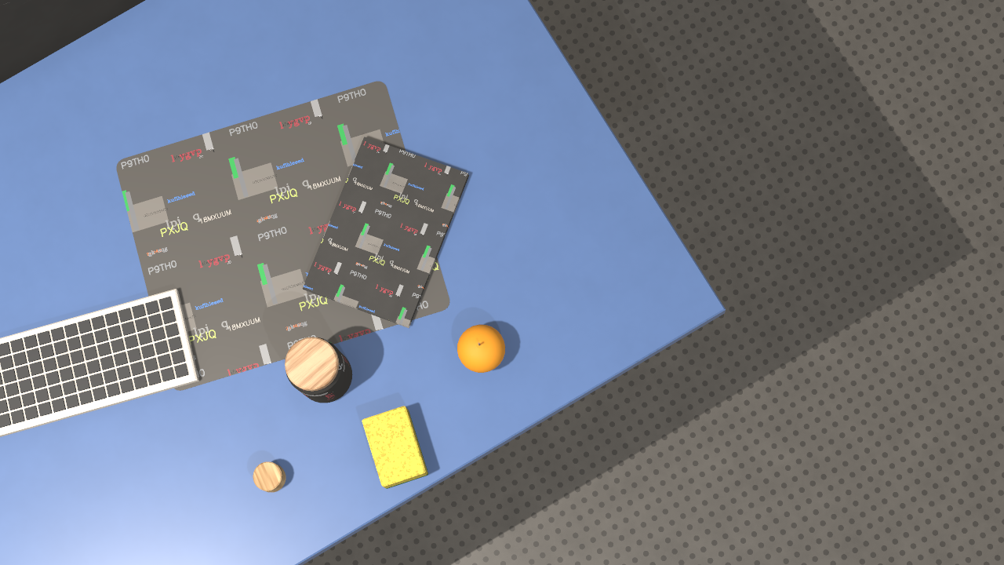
<question>Say the depth of the cylinder at (269, 477). [feet] Answer in JSON.</question>
<answer>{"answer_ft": 7.1}</answer>
<question>Determine the distance from the cylinder at (269, 477) to the book at (386, 231). [feet] Answer in JSON.</question>
<answer>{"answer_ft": 1.2}</answer>
<question>what depth is the keyboard at (94, 362) at
[feet] Answer in JSON.</question>
<answer>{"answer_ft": 7.3}</answer>
<question>Quick one: depth of the jar at (318, 369)? [feet] Answer in JSON.</question>
<answer>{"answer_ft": 6.9}</answer>
<question>Determine the distance from the jar at (318, 369) to the keyboard at (94, 362). [feet] Answer in JSON.</question>
<answer>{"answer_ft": 1.1}</answer>
